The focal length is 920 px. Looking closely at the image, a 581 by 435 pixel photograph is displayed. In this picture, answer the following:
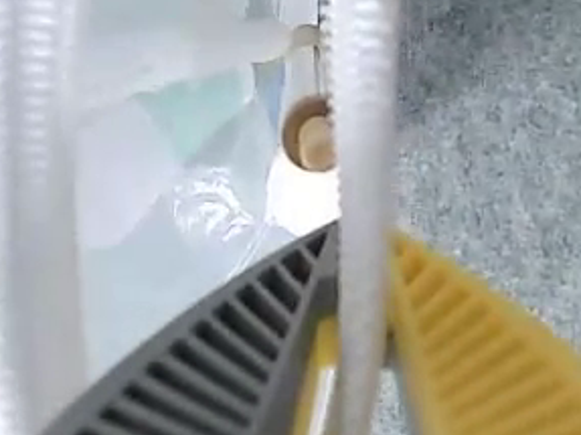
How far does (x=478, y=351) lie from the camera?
12.6 centimetres

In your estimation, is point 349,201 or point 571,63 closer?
point 349,201

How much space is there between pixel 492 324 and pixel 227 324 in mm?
37

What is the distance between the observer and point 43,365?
0.151m

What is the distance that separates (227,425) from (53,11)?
60 millimetres

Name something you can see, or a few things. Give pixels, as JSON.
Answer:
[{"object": "clear pouch", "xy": [162, 134]}]

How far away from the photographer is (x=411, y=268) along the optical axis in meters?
0.147

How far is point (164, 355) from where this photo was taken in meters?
0.124

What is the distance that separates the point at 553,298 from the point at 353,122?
17.2cm

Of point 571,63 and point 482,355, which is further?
point 571,63

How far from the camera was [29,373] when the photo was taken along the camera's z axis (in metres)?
0.150

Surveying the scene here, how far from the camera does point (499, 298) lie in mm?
136

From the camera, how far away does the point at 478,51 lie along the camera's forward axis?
27.4 cm

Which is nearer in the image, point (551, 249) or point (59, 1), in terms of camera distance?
point (59, 1)

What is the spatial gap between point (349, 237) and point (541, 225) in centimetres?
15.4

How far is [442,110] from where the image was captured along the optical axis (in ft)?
0.938

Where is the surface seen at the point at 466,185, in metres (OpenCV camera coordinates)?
(0.056, -0.010, 0.288)

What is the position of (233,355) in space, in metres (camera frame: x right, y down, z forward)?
(-0.007, 0.018, 0.124)
